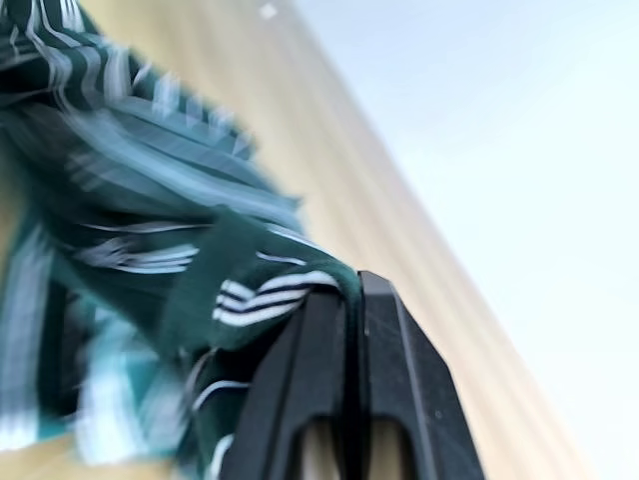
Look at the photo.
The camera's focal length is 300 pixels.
I want to know how far the striped hem at pixel (265, 294) is from the camera. Use meters. Return JSON. -> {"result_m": 0.079}
Do you think the spot at pixel (75, 233) or the spot at pixel (584, 347) is closer to the camera? Return JSON. -> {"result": "spot at pixel (75, 233)"}
Is the spot at pixel (46, 186) or is the spot at pixel (425, 338) the farther one from the camera? Return JSON. -> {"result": "spot at pixel (46, 186)"}
Report the depth value at the spot at pixel (126, 330). Use meters. Return JSON. -> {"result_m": 0.121}
